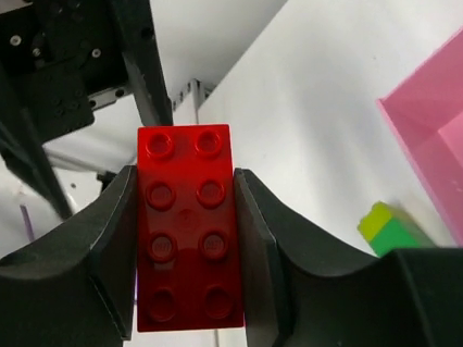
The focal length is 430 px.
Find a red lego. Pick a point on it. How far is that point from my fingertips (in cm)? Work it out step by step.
Where the fingertips would meet: pixel (188, 176), depth ≈ 14.9 cm
Red lego: pixel (189, 267), depth ≈ 12.7 cm
Ahead = object depth - fingertip depth = 12.7 - 14.9 = -2.2 cm
Right of the fingertips ≈ 0.1 cm
Down from the fingertips ≈ 2.4 cm
Straight-line distance = sqrt(ahead^2 + right^2 + down^2) = sqrt((-2.2)^2 + 0.1^2 + 2.4^2) = 3.3 cm
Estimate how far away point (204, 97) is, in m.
0.877
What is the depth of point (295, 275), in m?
0.063
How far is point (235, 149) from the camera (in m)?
0.649
